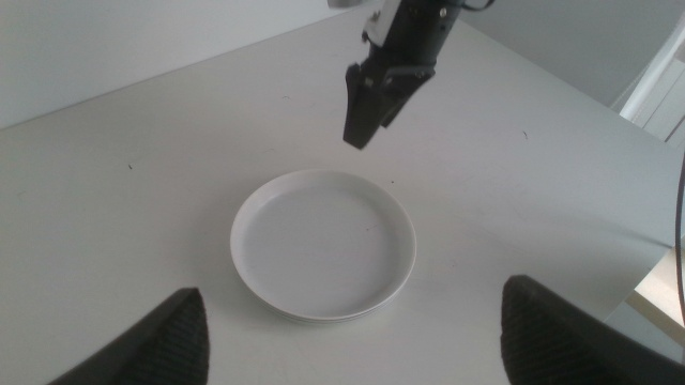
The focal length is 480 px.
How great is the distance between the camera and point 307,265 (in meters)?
0.48

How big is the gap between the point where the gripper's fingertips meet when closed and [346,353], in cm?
32.8

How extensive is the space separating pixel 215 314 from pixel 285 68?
410 millimetres

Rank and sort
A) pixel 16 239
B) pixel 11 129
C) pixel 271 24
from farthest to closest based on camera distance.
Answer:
pixel 271 24, pixel 11 129, pixel 16 239

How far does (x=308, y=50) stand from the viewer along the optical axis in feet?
2.50

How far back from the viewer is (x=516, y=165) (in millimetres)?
612

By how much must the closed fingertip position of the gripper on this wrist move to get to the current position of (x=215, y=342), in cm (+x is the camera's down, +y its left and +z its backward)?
(10.1, 11.9, -30.7)

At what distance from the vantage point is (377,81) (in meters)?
0.37

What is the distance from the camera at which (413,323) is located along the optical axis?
45.2 centimetres

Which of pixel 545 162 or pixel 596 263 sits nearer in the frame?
pixel 596 263

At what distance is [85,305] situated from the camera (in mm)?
443

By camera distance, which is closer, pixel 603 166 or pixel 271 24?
pixel 603 166

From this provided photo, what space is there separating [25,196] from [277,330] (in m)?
0.32

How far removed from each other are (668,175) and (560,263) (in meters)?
0.23

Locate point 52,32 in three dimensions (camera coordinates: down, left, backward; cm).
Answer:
(-18.6, 33.6, -55.4)

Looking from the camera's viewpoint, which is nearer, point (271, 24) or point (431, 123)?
point (431, 123)

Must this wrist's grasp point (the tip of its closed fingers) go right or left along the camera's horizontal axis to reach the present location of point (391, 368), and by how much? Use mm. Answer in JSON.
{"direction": "right", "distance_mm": 34}

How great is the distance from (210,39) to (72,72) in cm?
18.4

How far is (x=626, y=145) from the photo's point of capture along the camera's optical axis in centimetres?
65.4

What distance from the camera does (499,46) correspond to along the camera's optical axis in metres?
0.82

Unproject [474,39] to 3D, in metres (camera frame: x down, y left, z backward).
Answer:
(-0.266, -0.216, -0.827)

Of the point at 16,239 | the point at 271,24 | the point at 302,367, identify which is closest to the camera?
the point at 302,367

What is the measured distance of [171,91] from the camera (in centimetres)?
66.6

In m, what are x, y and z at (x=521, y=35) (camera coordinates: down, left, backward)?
(-0.297, -0.324, -0.907)

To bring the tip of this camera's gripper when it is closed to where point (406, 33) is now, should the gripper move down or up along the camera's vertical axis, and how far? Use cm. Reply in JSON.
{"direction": "up", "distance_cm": 14.8}

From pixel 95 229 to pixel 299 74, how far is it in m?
0.36

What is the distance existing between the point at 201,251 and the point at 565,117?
0.53m
